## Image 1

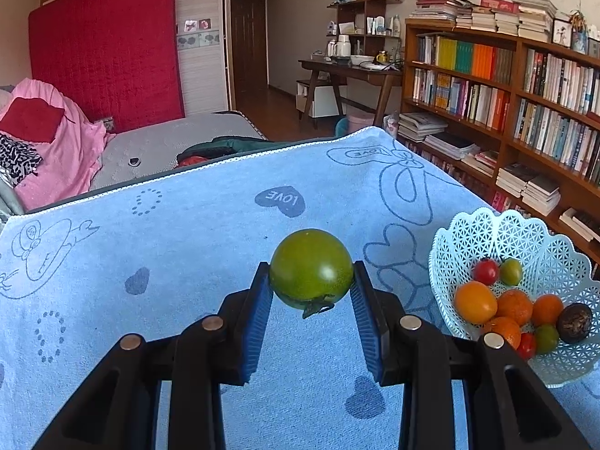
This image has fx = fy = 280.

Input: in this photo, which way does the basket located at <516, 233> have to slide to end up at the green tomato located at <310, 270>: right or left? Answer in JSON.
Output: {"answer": "left"}
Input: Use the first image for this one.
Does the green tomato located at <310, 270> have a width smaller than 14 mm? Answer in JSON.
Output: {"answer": false}
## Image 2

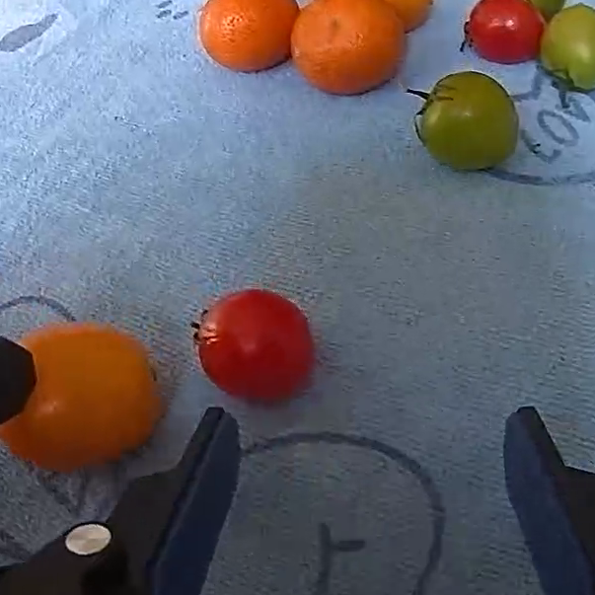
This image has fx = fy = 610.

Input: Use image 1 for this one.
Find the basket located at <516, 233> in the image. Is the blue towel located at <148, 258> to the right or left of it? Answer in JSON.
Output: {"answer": "left"}
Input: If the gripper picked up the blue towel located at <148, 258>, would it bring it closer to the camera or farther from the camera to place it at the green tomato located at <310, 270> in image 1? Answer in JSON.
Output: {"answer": "closer"}
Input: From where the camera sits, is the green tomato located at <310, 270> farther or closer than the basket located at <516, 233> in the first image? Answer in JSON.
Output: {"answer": "closer"}
